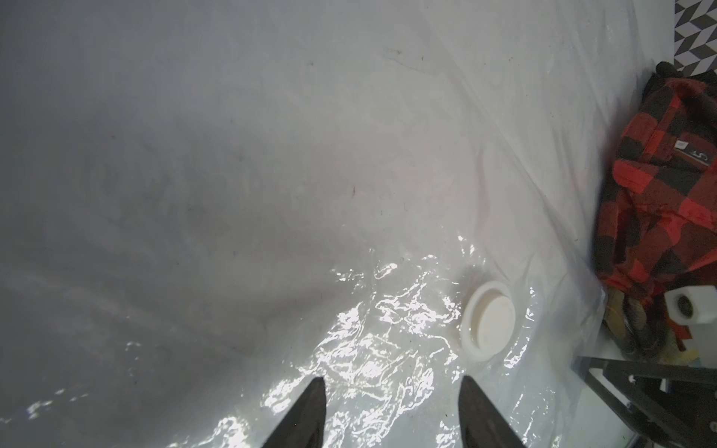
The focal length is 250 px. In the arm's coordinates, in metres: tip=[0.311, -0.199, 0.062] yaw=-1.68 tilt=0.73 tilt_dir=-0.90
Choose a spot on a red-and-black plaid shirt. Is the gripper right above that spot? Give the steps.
Red-and-black plaid shirt: at (659, 201)
Where the gripper would land: (325, 336)
Error right in the image ~ 0.328 m
Error up in the image ~ 0.080 m
Image right, in the arm's axes = (cos(yaw), sin(yaw)) = (cos(-1.68), sin(-1.68)) = (-0.109, -0.994)
Image up, in the arm's axes = (-sin(yaw), cos(yaw)) = (0.994, -0.109)
Move = error right * image right + error up * image up = 0.328 * (-0.109, -0.994) + 0.080 * (0.994, -0.109) = (0.044, -0.335) m
Target = tip + move = (0.311, -0.199) + (0.044, -0.335) = (0.355, -0.534) m
Distance to move = sqrt(0.044**2 + (-0.335)**2) = 0.338 m
Lined up (within 0.02 m)? 0.338 >= 0.02, so no
